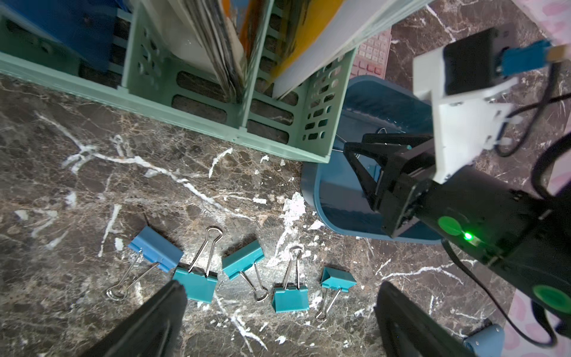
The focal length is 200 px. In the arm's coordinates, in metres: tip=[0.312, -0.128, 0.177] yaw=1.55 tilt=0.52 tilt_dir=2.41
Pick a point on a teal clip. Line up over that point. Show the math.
Teal clip: at (199, 284)
Spot straight below the gripper: (233, 210)
Gap right in the picture ≈ -0.042 m
Gap up in the picture ≈ -0.079 m
Picture right, in the arm's axes = (cos(yaw), sin(yaw)) = (cos(1.55), sin(1.55)) = (0.021, 1.000)
Picture up, in the arm's axes = (-sin(yaw), cos(yaw)) = (-1.000, 0.021)
Move = gap right × picture right + gap up × picture up = -0.042 × (0.021, 1.000) + (-0.079) × (-1.000, 0.021) = (0.078, -0.044) m
Target = tip + move = (0.312, -0.128) + (0.078, -0.044) = (0.390, -0.172) m
Distance to move = √(0.078² + (-0.044)²) = 0.090 m
Lined up before the move (within 0.02 m)? 0.090 ≥ 0.02, so no
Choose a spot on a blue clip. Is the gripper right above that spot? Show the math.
Blue clip: at (159, 250)
Spot straight below the gripper: (233, 210)
Gap right in the picture ≈ -0.080 m
Gap up in the picture ≈ -0.031 m
Picture right, in the arm's axes = (cos(yaw), sin(yaw)) = (cos(1.55), sin(1.55)) = (0.021, 1.000)
Picture up, in the arm's axes = (-sin(yaw), cos(yaw)) = (-1.000, 0.021)
Move = gap right × picture right + gap up × picture up = -0.080 × (0.021, 1.000) + (-0.031) × (-1.000, 0.021) = (0.029, -0.081) m
Target = tip + move = (0.312, -0.128) + (0.029, -0.081) = (0.341, -0.209) m
Distance to move = √(0.029² + (-0.081)²) = 0.086 m
Lined up (within 0.02 m)? 0.086 ≥ 0.02, so no
